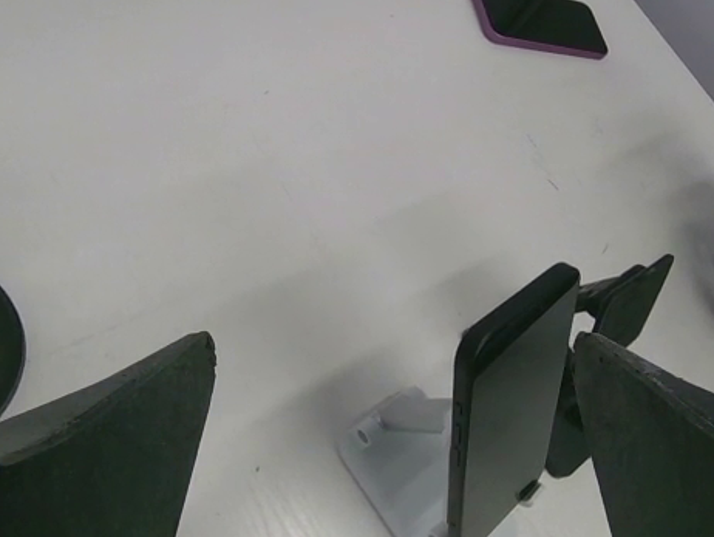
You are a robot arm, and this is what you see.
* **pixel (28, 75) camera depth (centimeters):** 38.6
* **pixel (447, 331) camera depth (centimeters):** 40.2
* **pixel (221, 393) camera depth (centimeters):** 33.9
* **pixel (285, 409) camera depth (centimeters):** 34.6
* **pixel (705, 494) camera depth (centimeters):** 8.1
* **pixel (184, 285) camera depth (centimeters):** 35.9
